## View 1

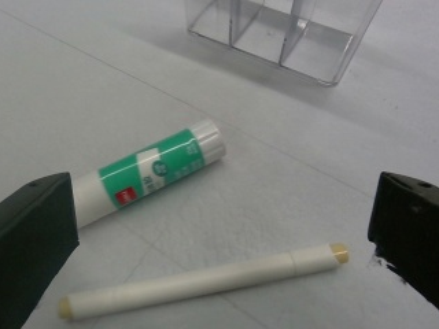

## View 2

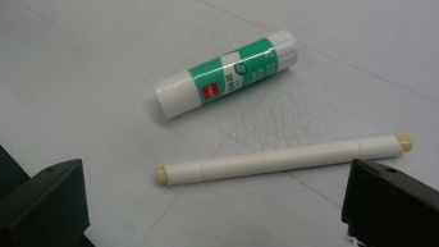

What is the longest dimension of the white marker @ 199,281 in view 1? Probably 5.8 inches.
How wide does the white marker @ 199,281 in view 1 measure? Maybe 0.5 inches.
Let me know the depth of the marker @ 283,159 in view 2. Depth: 6.5 inches.
